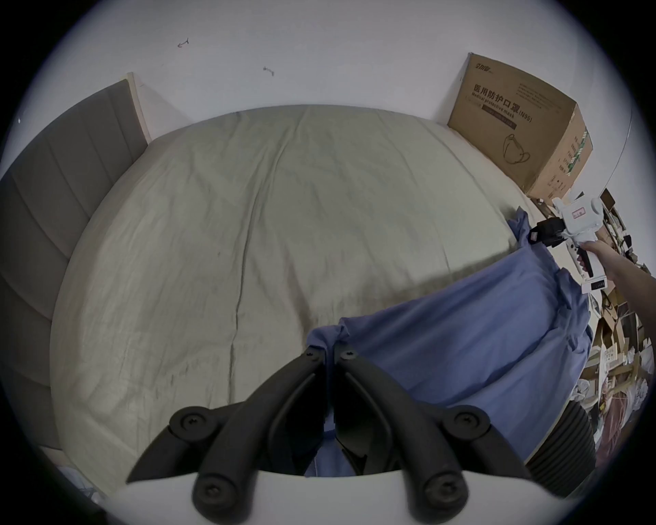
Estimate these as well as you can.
Input: Find which of the spot at pixel (190,154) and the spot at pixel (378,288) lies farther from the camera.
Output: spot at pixel (190,154)
Input: Is the distance from the camera to the spot at pixel (420,294) smaller than the distance from the camera to the spot at pixel (238,375)?
Output: no
Input: How far is the spot at pixel (346,215) to the spot at pixel (378,288)? (Unit: inches) Leave out the unit.
Output: 4.4
